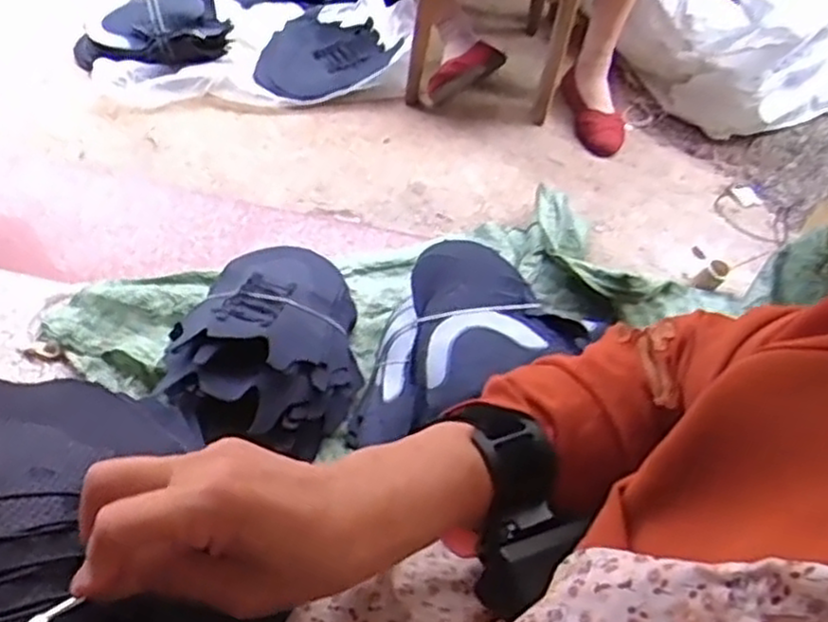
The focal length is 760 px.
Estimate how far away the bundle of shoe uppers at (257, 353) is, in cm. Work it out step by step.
Endpoints: (288, 246), (288, 457)
Physical size ≈ 27.2 cm
Apparent size = 457 - 246 = 211 px
Distance from the camera = focal length * physical size / apparent size = 760 * 27.2 / 211 = 98.0 cm
